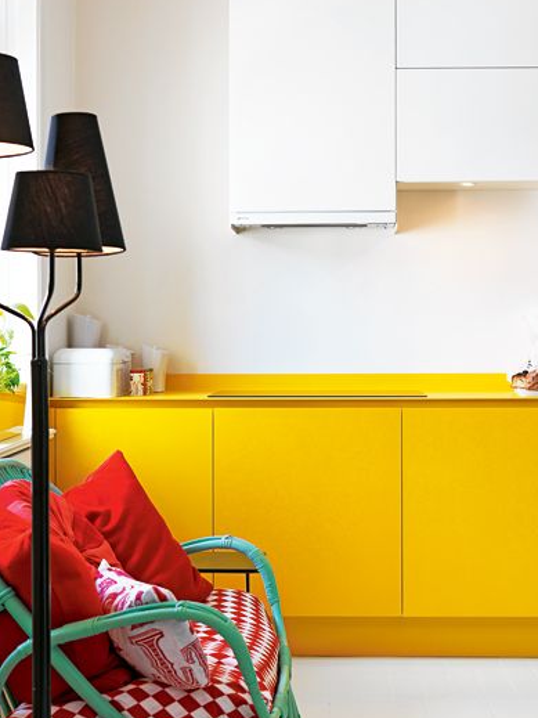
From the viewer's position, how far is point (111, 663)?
247cm

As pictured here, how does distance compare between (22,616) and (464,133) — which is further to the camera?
(464,133)

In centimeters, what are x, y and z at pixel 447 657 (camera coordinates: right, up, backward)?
(64, -107, -439)

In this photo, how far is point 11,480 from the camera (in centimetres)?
283

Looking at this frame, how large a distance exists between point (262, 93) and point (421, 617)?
201cm

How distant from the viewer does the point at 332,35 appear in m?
4.56

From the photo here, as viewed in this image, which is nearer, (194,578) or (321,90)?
(194,578)

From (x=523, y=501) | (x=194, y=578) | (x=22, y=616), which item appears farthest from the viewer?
(x=523, y=501)

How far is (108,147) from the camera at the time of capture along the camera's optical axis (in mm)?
4920

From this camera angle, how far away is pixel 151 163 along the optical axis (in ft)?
16.2

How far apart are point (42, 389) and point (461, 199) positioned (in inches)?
121

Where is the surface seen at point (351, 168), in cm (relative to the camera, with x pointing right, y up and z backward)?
(31, 71, -454)

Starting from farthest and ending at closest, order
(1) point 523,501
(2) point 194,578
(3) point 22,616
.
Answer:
(1) point 523,501 > (2) point 194,578 > (3) point 22,616

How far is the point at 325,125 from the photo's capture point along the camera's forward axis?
4.55m

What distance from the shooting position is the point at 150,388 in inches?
184

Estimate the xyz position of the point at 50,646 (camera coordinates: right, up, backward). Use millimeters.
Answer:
(-388, -512, -2196)

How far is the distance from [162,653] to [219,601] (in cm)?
74

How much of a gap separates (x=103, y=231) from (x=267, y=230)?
8.11 ft

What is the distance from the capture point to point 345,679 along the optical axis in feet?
13.5

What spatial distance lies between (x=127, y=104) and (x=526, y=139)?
1599mm

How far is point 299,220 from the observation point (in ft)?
15.1

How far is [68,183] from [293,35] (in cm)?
262

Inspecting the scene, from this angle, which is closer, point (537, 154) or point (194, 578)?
point (194, 578)
